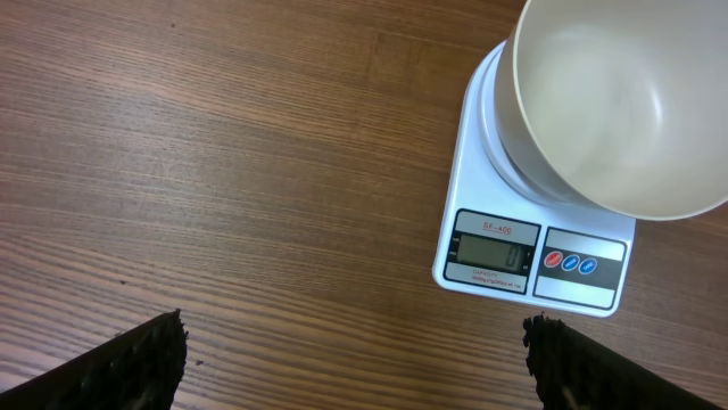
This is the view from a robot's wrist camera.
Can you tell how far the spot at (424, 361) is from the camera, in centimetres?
Approximately 29 cm.
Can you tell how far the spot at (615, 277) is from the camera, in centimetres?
Approximately 29 cm.
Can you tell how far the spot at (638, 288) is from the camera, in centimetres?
Approximately 31 cm.
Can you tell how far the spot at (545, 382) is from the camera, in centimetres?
Approximately 9 cm.
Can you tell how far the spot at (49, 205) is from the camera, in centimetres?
Approximately 27 cm.
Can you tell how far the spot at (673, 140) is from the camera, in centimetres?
Approximately 26 cm.
